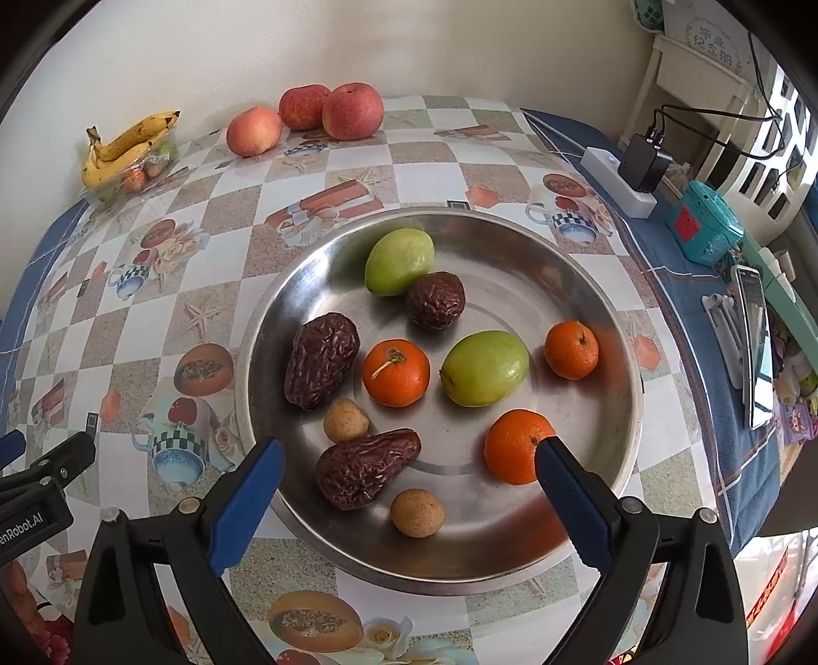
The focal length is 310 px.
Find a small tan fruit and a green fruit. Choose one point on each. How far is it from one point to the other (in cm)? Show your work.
Small tan fruit: at (345, 421), depth ≈ 14.6 cm
Green fruit: at (486, 366), depth ≈ 15.0 cm
Offset in the image plane ≈ 7.4 cm
Depth offset = 15.0 - 14.6 = 0.4 cm
Total distance = sqrt(offset in the image plane^2 + depth offset^2) = sqrt(7.4^2 + 0.4^2) = 7.4 cm
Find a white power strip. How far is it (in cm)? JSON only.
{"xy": [637, 204], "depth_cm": 25.8}
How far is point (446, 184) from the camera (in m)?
0.26
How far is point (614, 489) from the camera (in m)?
0.12
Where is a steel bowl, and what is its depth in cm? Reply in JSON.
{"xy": [501, 534], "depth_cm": 13.7}
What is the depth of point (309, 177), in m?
0.26
